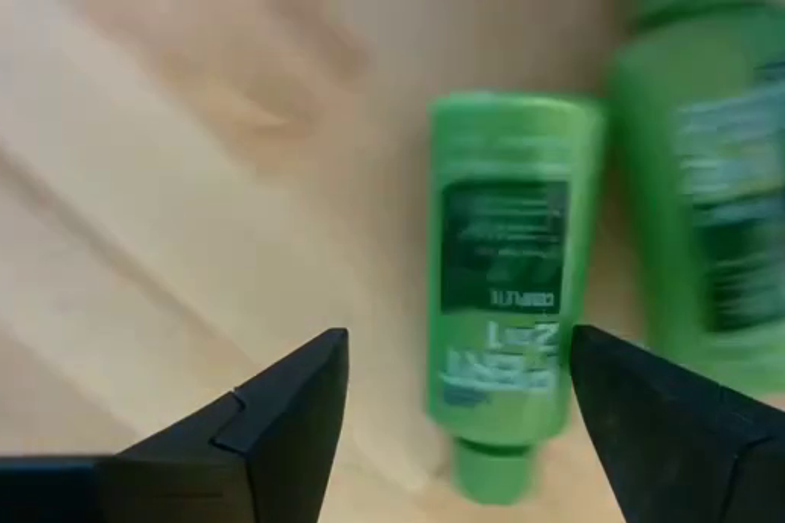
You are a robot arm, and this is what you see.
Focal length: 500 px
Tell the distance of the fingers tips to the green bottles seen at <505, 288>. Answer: The green bottles seen at <505, 288> is 17 mm away.
